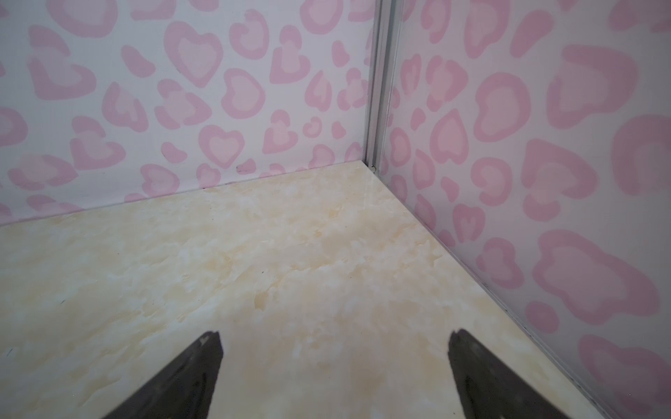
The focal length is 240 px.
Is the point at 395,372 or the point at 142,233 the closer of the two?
the point at 395,372

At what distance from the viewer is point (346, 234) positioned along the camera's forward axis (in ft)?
1.096

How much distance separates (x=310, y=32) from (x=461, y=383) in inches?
17.49

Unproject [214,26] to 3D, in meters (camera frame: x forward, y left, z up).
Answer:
(0.331, 0.168, 0.245)

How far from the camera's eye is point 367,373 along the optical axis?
203 mm

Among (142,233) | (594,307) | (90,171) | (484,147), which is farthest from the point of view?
(90,171)

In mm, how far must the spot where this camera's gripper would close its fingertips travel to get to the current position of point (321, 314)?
158

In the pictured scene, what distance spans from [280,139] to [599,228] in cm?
44.3

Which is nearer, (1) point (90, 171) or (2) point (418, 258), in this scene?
(2) point (418, 258)

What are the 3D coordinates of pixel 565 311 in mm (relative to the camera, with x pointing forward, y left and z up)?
(252, -249, -102)

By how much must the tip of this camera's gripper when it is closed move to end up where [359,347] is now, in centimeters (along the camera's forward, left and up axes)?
(12.5, -2.5, -6.9)

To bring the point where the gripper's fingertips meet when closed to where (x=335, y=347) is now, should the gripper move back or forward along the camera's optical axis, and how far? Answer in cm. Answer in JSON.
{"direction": "forward", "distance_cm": 12.4}

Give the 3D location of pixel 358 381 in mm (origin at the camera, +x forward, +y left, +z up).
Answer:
(198, -21, -135)

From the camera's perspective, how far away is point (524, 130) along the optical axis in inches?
10.04

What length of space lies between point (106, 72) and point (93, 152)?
0.118 m

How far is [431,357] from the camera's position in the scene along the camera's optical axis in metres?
0.215

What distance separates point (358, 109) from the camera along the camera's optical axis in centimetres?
47.4

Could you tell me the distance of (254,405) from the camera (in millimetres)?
185

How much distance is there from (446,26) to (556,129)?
0.191 m

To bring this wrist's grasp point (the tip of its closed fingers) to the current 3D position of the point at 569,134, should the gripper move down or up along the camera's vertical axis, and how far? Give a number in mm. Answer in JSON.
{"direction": "up", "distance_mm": 118}

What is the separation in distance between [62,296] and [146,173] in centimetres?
20.7

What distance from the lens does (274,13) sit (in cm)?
34.7

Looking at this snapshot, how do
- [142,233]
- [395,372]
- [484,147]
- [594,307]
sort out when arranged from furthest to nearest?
[142,233] > [484,147] > [594,307] > [395,372]

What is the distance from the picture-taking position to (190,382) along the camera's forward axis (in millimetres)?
79

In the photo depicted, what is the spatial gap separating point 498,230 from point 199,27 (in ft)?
1.578

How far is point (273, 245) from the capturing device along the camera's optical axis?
0.316 m

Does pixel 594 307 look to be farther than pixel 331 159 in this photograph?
No
